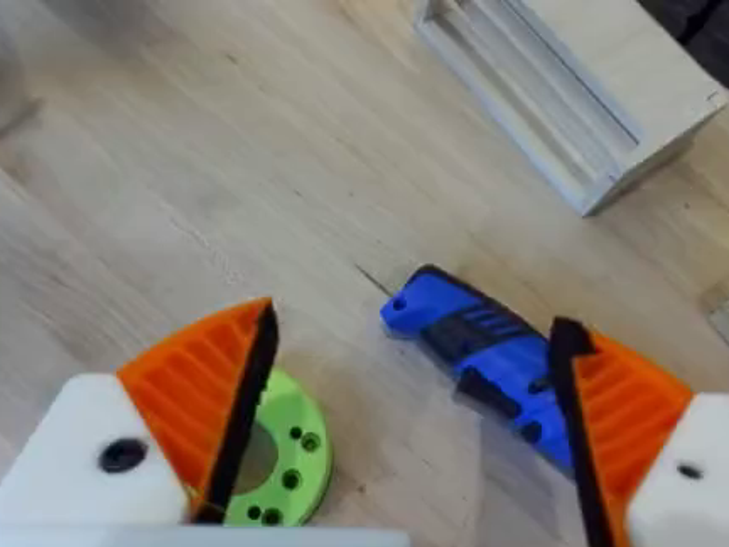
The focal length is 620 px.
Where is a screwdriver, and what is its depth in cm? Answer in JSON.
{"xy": [486, 353], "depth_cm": 31.4}
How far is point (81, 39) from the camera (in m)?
0.382
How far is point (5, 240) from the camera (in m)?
0.327
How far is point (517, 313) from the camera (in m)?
0.369
